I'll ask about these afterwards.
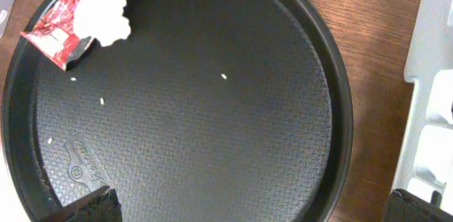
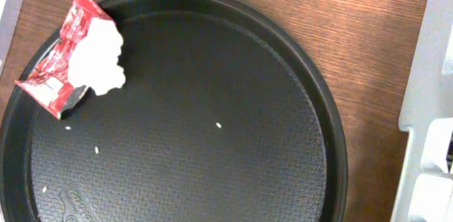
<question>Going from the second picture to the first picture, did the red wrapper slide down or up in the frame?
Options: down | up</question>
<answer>up</answer>
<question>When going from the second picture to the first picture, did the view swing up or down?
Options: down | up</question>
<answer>down</answer>
